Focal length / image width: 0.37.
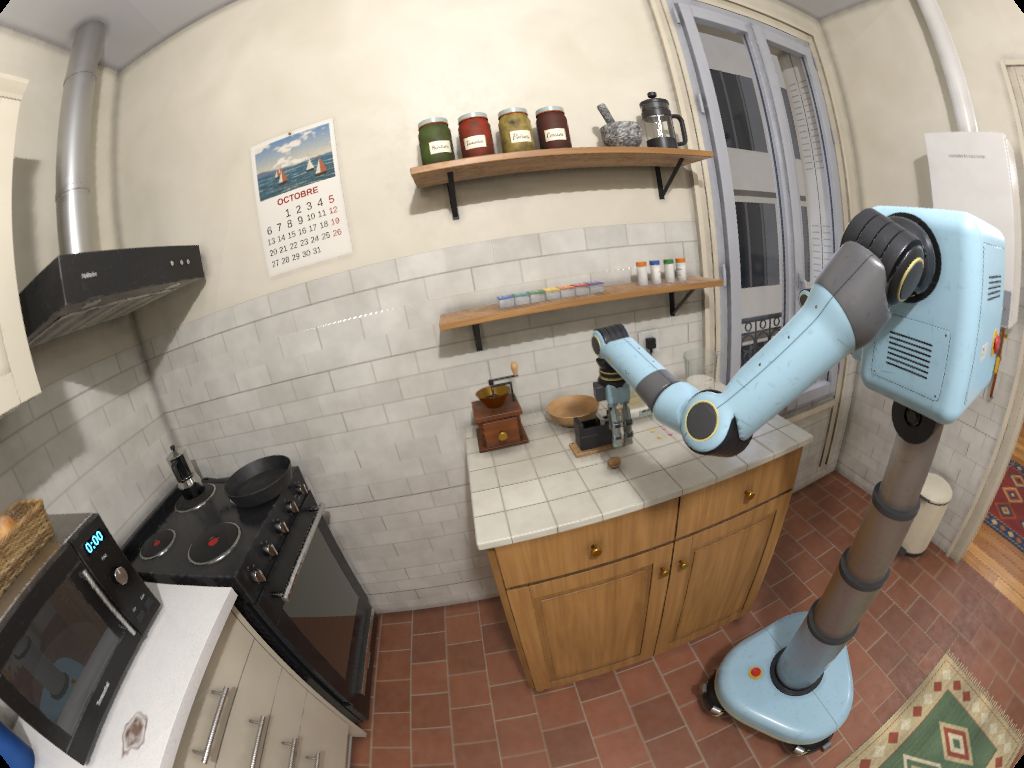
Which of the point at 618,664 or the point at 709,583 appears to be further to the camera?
the point at 618,664

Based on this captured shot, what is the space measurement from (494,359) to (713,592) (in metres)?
1.068

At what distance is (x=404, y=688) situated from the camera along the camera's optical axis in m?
1.147

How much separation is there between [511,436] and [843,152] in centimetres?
210.1

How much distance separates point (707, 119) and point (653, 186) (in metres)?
0.395

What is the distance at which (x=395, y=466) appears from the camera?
1.299 m

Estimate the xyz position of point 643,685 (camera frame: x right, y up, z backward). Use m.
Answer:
(0.485, -1.112, -1.038)

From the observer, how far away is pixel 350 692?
93.1 cm

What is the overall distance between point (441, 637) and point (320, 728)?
2.423 feet

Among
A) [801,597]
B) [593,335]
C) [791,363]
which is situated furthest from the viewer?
[801,597]

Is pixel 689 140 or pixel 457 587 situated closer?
pixel 689 140

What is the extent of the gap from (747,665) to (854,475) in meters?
1.641

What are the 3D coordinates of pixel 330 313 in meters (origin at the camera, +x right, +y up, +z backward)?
(-0.573, 0.223, -1.096)

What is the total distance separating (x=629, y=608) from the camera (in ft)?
3.041

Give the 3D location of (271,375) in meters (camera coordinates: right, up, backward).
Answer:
(-0.820, 0.029, -1.122)

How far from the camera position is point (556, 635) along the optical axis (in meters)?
0.916

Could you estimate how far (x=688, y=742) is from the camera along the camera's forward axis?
766 millimetres

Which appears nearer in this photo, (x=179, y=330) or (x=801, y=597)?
(x=179, y=330)

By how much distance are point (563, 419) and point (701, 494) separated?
0.465m

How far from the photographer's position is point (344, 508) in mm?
1325

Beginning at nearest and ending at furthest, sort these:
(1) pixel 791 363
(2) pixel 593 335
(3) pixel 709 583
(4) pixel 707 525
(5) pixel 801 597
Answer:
(1) pixel 791 363, (2) pixel 593 335, (4) pixel 707 525, (3) pixel 709 583, (5) pixel 801 597

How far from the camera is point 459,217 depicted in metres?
1.070

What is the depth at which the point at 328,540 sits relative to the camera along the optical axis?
1231 mm
